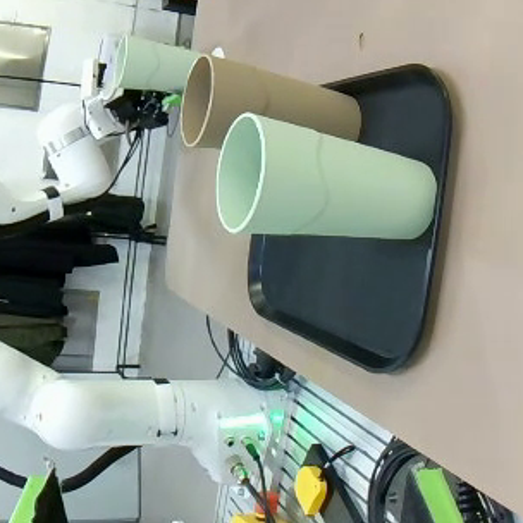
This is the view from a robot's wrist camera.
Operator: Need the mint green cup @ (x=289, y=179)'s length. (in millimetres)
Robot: That's around 171 millimetres.
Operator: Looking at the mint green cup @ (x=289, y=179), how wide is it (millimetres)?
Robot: Roughly 71 millimetres.
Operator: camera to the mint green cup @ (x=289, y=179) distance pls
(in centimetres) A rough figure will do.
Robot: It's 41 centimetres away.
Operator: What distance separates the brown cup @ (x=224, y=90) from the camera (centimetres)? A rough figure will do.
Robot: 51 centimetres, roughly.
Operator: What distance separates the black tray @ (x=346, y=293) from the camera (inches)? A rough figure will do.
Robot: Roughly 23 inches.
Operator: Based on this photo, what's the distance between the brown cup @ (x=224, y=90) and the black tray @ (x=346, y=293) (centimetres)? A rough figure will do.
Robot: Best guess: 22 centimetres.
